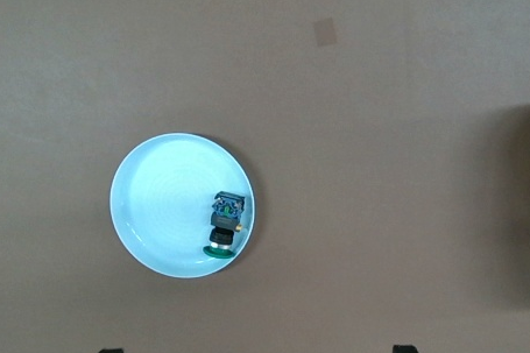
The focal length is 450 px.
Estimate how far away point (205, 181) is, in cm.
57.0
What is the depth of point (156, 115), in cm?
56.4
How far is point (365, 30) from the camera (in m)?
0.527
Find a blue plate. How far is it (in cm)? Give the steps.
Position in the image: (168, 179)
Endpoints: (116, 172), (248, 238)
Size in the image = √((248 - 116)² + (238 - 172)²) = 148 px
Actual size ≈ 18.6 cm
Distance from the camera = focal length × actual size / size in the image = 450 × 18.6 / 148 = 56.6 cm
